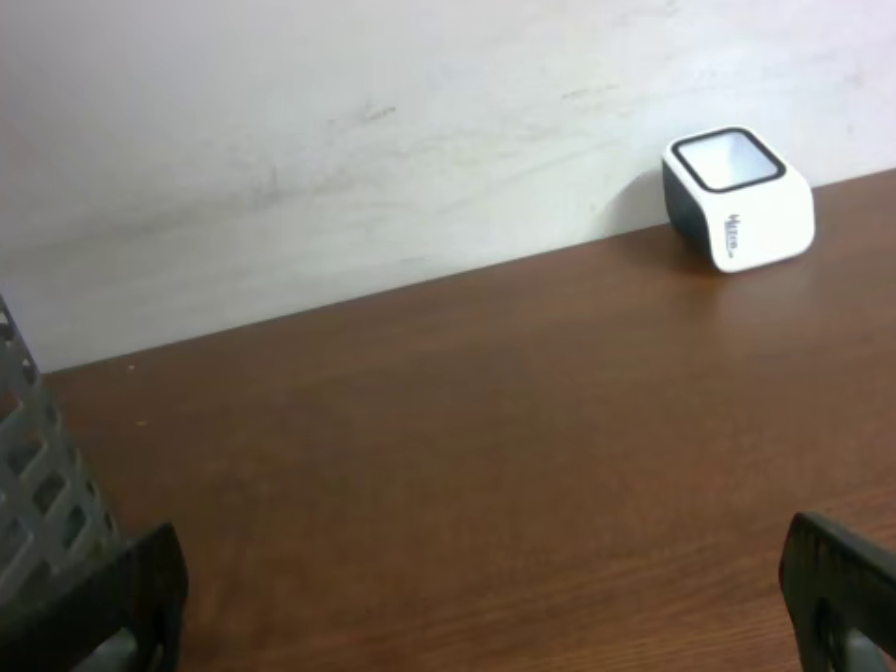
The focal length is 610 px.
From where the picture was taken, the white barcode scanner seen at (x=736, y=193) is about 48.8cm away.
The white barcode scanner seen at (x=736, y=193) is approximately 11.6cm in width.
